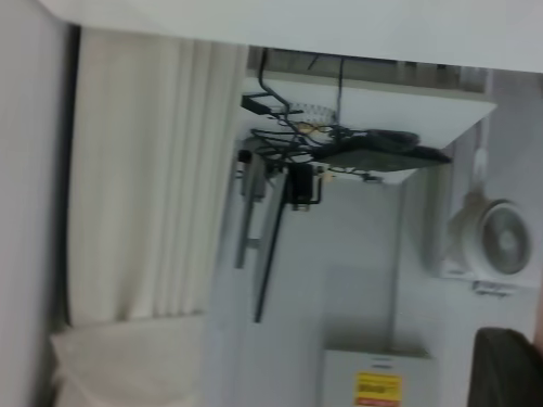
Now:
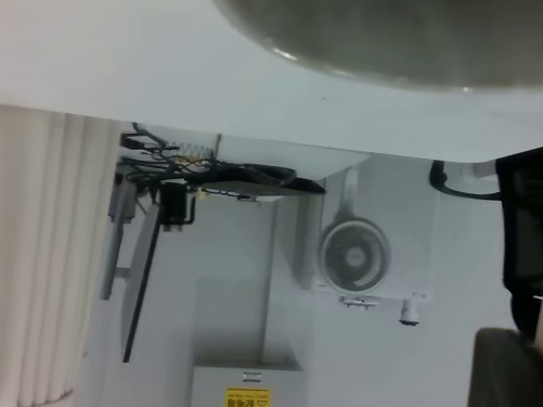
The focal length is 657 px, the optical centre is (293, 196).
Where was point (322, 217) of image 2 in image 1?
[452, 201]
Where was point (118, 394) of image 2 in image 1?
[252, 374]
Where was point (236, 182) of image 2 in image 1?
[360, 152]
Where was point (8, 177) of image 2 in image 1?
[143, 102]
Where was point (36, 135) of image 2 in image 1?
[167, 62]
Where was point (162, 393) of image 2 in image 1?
[293, 375]
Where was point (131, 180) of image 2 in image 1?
[260, 155]
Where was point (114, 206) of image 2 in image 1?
[244, 184]
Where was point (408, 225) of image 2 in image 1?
out of view
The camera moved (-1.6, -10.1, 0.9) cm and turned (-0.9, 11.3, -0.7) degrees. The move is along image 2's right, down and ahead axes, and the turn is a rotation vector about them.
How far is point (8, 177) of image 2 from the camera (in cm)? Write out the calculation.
Match in image 1: (143, 102)
Lens distortion: small
Without the rotation = (143, 102) rotated by (0.9, -11.3, 0.7) degrees = (-1, 82)
Disparity in y = 82 - 177 = -95 px
Pixels from centre = 82 - 196 = -114 px
Depth = (focal length * move down - pixels from centre * move ahead) / disparity = (657 * (-10.1) - (-114) * 0.9) / (-95) = (-6635.7 - (-102.6)) / (-95) = -6533.1 / (-95) = 68.8 cm
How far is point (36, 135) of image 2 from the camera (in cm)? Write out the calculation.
Match in image 1: (167, 62)
Lens distortion: small
Without the rotation = (167, 62) rotated by (0.9, -11.3, 0.7) degrees = (27, 40)
Disparity in y = 40 - 135 = -95 px
Pixels from centre = 40 - 196 = -156 px
Depth = (focal length * move down - pixels from centre * move ahead) / disparity = (657 * (-10.1) - (-156) * 0.9) / (-95) = (-6635.7 - (-140.4)) / (-95) = -6495.3 / (-95) = 68.4 cm
